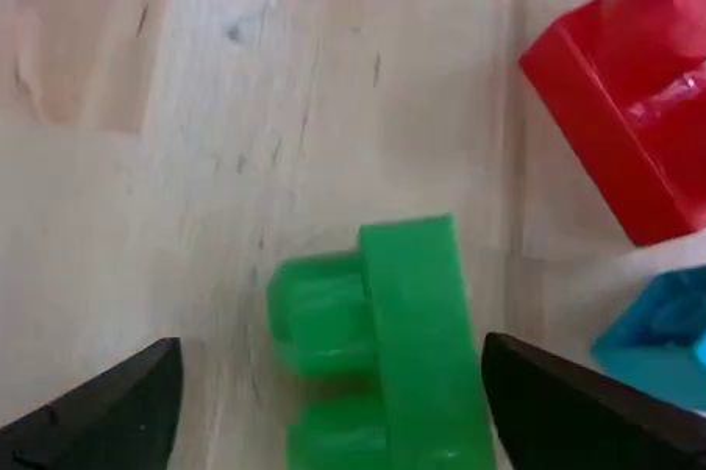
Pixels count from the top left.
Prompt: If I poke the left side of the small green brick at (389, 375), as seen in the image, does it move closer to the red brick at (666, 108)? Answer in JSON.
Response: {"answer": "yes"}

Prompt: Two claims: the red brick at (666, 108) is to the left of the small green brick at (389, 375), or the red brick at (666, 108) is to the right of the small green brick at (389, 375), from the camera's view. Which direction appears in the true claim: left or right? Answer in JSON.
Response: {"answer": "right"}

